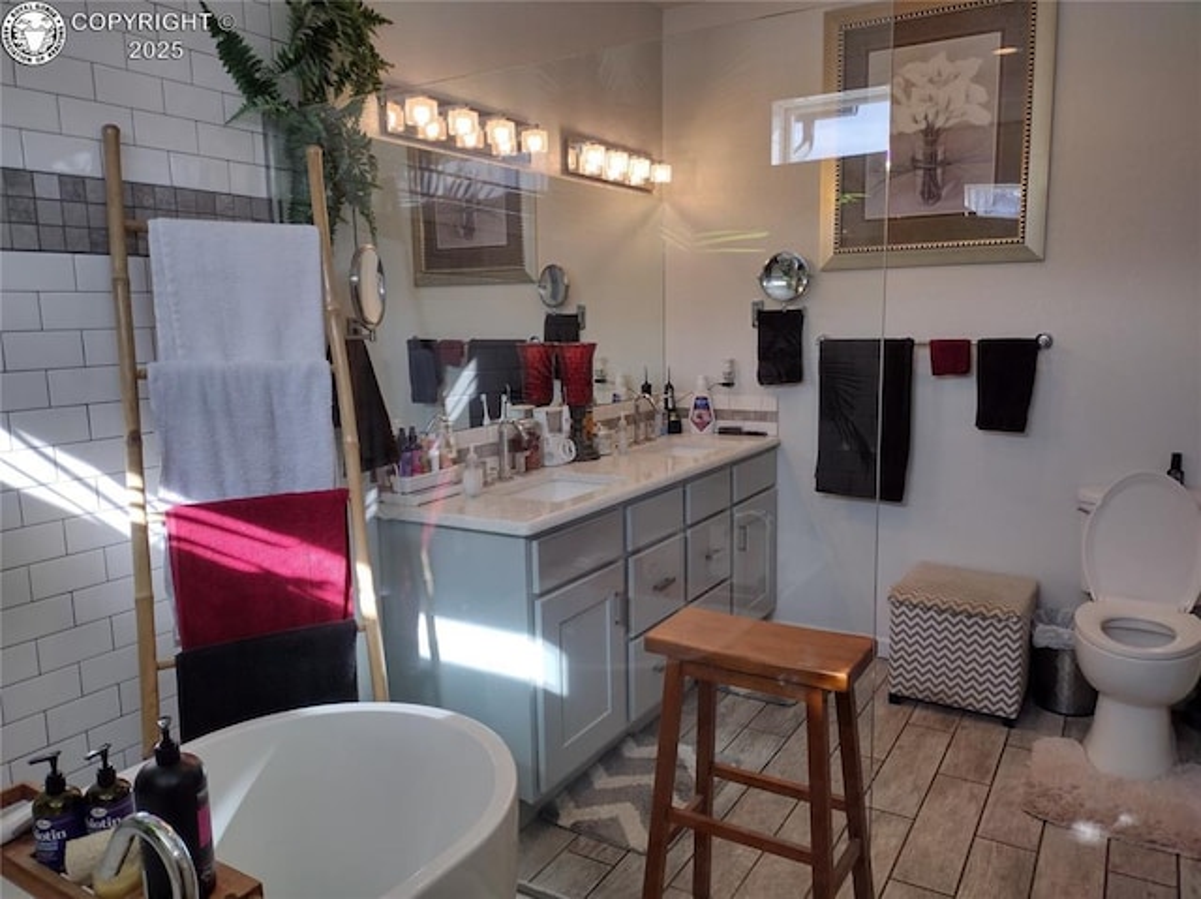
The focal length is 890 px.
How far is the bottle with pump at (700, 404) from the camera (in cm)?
361.1
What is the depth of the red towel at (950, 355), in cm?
334.0
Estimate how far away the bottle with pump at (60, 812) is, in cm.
115.3
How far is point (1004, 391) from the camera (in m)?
3.256
